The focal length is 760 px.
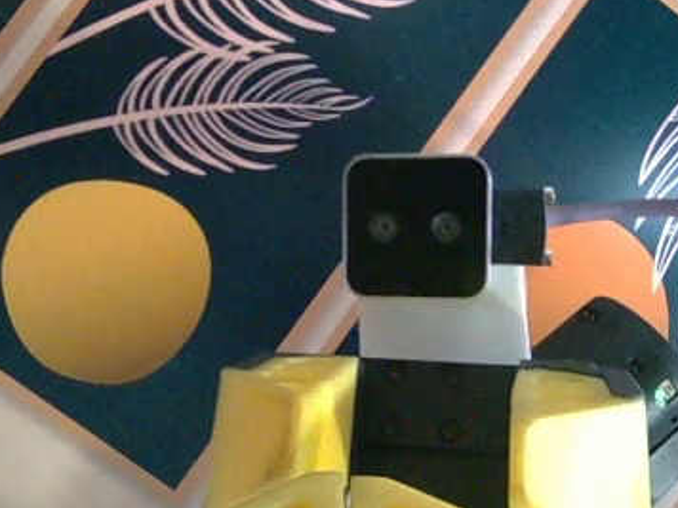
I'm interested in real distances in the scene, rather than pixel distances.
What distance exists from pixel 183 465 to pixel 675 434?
18.73 inches

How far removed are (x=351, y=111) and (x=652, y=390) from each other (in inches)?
17.39

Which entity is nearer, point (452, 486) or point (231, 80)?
point (452, 486)

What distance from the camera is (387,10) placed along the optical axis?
660 mm

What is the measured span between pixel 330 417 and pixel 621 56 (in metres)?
0.621

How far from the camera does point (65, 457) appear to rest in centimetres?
64.8

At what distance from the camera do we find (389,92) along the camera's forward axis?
66.3cm

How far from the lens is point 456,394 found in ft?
0.666

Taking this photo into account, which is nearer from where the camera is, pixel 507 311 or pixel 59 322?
pixel 507 311

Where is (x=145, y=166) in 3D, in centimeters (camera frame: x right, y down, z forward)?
(-16.7, -7.6, 64.8)

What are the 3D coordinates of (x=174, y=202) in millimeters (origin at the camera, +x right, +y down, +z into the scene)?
(-143, -45, 651)

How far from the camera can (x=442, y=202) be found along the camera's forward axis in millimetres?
215

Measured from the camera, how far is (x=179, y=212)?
65.2 cm

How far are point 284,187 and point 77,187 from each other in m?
0.178

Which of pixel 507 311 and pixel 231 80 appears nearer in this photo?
pixel 507 311

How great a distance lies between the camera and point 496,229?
0.213 meters

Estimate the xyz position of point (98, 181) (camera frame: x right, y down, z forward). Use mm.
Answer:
(-207, -62, 645)

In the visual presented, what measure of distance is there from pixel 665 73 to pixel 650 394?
50.4cm

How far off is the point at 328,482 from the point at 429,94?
0.608 meters

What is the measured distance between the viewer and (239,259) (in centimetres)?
65.8

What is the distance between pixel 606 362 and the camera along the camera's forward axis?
10.70 inches
